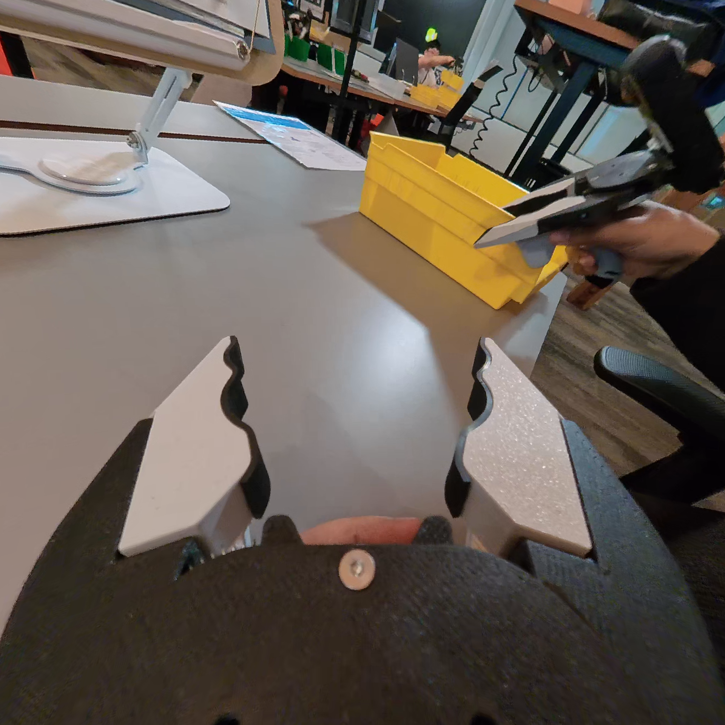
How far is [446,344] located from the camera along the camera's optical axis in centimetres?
31.3

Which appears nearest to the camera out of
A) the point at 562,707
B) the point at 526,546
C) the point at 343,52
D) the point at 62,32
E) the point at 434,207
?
the point at 562,707

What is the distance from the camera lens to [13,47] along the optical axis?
1.213 m

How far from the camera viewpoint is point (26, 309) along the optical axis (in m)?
0.191

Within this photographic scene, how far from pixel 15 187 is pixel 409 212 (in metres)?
0.401

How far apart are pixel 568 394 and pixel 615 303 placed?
208.0 centimetres

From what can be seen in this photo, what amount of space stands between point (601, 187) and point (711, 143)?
7.0cm

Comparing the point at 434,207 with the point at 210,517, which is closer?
the point at 210,517

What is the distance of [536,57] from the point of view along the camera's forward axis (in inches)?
56.28

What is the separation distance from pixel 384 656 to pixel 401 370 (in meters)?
0.227

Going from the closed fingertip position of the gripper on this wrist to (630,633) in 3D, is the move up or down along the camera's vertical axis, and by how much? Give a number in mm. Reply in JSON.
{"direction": "down", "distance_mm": 56}

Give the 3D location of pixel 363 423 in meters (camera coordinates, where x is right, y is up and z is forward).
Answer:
(0.001, -0.043, 0.215)

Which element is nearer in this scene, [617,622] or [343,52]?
[617,622]

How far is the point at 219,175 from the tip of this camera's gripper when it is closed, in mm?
399

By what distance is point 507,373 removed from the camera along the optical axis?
10.4cm

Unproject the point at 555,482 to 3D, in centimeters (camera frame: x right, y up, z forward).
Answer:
(4.4, -2.7, 6.9)

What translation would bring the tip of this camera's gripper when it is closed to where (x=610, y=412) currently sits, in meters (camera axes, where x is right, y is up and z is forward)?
(1.349, -0.287, 1.503)

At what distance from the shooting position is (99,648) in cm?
4.5

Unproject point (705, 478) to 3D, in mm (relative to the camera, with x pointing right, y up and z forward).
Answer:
(357, -121, 316)

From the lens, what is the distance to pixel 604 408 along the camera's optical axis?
166.1cm

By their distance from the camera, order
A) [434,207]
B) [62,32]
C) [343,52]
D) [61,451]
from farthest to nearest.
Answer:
[343,52] > [434,207] > [62,32] > [61,451]

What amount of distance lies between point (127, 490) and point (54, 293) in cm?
22.2

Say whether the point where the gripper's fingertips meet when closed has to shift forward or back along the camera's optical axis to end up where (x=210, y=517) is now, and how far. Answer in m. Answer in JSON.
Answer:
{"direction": "back", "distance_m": 0.091}

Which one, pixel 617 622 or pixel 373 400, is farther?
pixel 373 400

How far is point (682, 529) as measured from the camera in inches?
8.85

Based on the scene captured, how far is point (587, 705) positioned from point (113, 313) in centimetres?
27.4

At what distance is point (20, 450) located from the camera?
14.2 centimetres
